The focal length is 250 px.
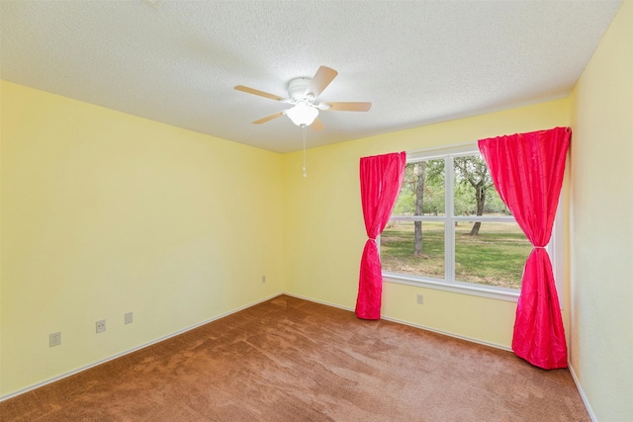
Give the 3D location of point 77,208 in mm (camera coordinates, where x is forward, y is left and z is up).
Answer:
(2307, 2172, 27)

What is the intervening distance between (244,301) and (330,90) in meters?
3.13

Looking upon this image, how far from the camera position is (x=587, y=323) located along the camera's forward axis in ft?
6.04

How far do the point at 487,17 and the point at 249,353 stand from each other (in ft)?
10.4

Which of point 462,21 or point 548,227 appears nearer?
point 462,21

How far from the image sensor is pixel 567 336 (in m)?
2.28

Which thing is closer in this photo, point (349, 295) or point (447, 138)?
point (447, 138)

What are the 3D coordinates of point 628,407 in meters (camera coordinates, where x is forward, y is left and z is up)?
(1.28, -1.57, -0.99)

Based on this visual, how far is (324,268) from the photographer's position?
3.95 m

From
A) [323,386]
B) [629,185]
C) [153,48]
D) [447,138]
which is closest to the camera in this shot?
[629,185]

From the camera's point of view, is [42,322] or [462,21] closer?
[462,21]

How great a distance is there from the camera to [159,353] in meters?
2.58

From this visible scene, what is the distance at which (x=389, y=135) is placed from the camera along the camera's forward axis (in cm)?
334

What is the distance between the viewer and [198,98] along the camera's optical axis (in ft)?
7.45

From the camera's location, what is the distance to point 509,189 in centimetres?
252

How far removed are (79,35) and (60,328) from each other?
2327 millimetres

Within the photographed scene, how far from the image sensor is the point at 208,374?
2.24 meters

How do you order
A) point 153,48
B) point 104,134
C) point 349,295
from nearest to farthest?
point 153,48, point 104,134, point 349,295

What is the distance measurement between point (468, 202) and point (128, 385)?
3.76 m

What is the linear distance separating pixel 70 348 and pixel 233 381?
150 cm

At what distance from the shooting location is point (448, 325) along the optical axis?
2904mm

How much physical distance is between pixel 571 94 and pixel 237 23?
110 inches

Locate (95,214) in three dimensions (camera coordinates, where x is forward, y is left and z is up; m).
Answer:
(2.41, 2.10, -0.04)
